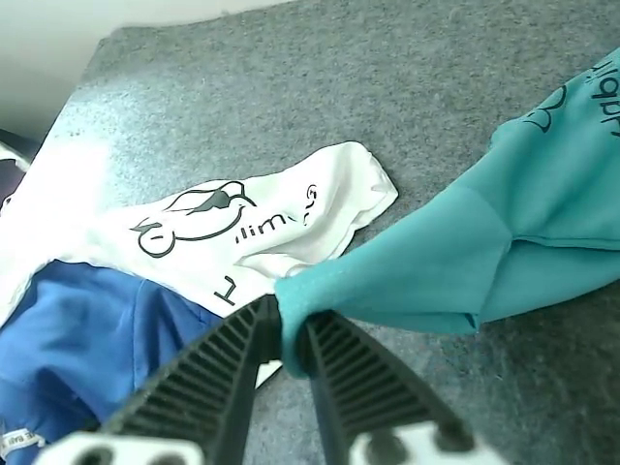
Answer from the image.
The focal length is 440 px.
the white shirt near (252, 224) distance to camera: 31.0 cm
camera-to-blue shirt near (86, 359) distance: 25.6 cm
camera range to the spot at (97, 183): 43.9 cm
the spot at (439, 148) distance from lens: 33.3 cm
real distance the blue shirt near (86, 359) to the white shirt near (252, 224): 13.2 cm
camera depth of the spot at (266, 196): 34.3 cm
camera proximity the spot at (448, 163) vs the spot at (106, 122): The spot at (448, 163)
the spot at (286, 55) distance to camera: 44.7 cm
